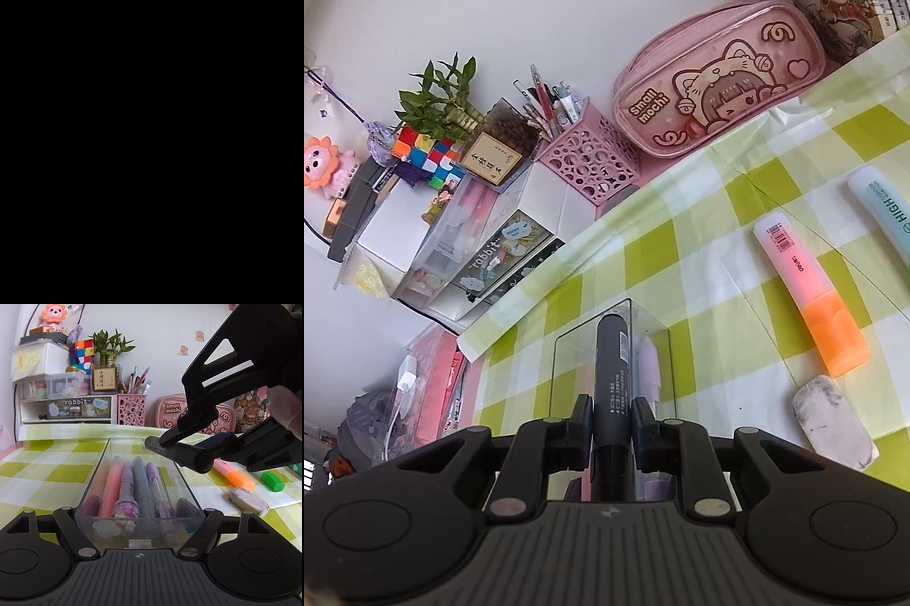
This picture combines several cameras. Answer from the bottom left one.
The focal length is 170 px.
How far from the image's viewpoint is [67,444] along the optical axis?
32.0cm

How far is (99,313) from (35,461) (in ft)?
1.449

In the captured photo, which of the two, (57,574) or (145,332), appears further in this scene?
(145,332)

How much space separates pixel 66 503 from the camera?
15.4 cm

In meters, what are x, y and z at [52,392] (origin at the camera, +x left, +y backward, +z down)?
(0.199, -0.300, -0.131)

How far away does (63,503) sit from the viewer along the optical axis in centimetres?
15.2

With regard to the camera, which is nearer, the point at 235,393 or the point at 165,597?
the point at 165,597

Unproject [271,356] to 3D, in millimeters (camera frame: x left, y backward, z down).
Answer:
(-68, -68, -55)

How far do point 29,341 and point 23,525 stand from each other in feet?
1.252

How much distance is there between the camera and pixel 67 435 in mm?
303

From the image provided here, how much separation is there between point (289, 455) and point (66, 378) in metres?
0.365

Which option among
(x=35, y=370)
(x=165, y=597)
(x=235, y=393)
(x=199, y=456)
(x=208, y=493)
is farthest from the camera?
(x=35, y=370)

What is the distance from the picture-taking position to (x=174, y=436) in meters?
0.138

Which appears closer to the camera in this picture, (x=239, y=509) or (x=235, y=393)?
(x=235, y=393)

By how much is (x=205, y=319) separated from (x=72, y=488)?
0.569 metres

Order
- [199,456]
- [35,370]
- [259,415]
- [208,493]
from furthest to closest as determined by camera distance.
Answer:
[259,415]
[35,370]
[208,493]
[199,456]

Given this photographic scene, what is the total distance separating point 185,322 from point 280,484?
48.4 centimetres

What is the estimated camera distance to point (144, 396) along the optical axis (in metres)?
0.411

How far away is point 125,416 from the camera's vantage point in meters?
0.425

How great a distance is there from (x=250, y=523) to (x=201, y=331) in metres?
0.536

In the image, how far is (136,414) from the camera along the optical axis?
1.396 ft

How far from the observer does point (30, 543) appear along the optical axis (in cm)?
5.4

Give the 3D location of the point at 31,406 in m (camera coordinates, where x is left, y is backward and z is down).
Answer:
(0.273, -0.321, -0.117)
